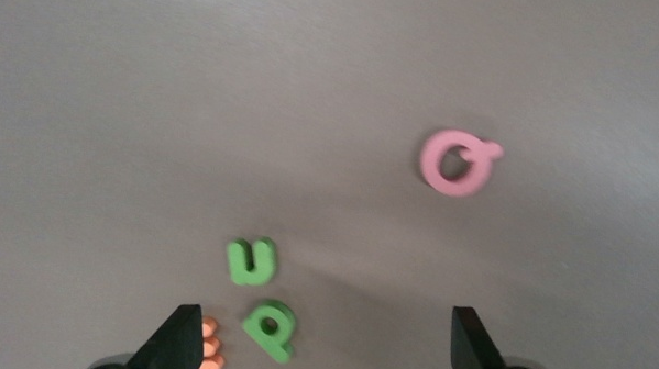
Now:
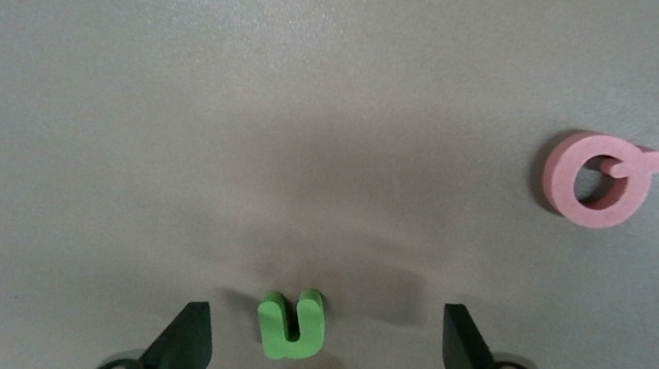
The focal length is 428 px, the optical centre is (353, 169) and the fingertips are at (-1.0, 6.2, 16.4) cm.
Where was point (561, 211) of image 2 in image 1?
[431, 184]
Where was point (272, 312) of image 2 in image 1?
[236, 250]
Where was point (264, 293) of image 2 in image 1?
[232, 239]
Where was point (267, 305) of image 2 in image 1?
[233, 245]
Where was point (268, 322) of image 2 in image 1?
[234, 257]
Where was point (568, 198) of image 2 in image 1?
[435, 174]
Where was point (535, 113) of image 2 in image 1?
[414, 116]
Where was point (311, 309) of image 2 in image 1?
[264, 250]
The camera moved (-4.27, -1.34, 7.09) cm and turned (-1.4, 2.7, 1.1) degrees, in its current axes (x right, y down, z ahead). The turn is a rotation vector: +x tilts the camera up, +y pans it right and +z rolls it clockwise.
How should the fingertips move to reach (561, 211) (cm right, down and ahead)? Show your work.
Match in image 1: (431, 184)
Lens distortion: small
Corrected for the turn = (431, 184) rotated by (1.4, -2.7, -1.1) degrees = (410, 172)
Shift in x = 410 - 561 = -151 px
Pixels from centre = 410 - 353 = 57 px
Depth = (focal length · move right - pixels from centre · move ahead) / shift = (428 · (-4.27) - 57 · 7.09) / (-151) = (-1827.56 - 404.13) / (-151) = -2231.69 / (-151) = 14.8 cm
Right of the camera = (x - centre x) · depth / focal length = (561 - 353) · 14.8 / 428 = 7.2 cm
Down from the camera = (y - centre y) · depth / focal length = (211 - 169) · 14.8 / 428 = 1.5 cm
From the fingertips = (right, down, depth) - fingertips = (7.2, 1.5, 14.8) - (-1.0, 6.2, 16.4) = (8.2, -4.7, -1.6) cm
If I closed now, would that point be between the fingertips? no
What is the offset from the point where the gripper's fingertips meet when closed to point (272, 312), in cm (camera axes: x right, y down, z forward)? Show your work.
Match in image 1: (236, 250)
Lens distortion: small
Corrected for the turn = (236, 250) rotated by (1.4, -2.7, -1.1) degrees = (216, 243)
Shift in y = 243 - 312 = -69 px
Pixels from centre = 243 - 169 = 74 px
Depth = (focal length · move down - pixels from centre · move ahead) / shift = (428 · (-1.34) - 74 · 7.09) / (-69) = (-573.52 - 524.66) / (-69) = -1098.18 / (-69) = 15.9 cm
Right of the camera = (x - centre x) · depth / focal length = (272 - 353) · 15.9 / 428 = -3.0 cm
Down from the camera = (y - centre y) · depth / focal length = (312 - 169) · 15.9 / 428 = 5.3 cm
From the fingertips = (right, down, depth) - fingertips = (-3.0, 5.3, 15.9) - (-1.0, 6.2, 16.4) = (-2.0, -0.9, -0.5) cm
If I closed now, would that point be between the fingertips? yes
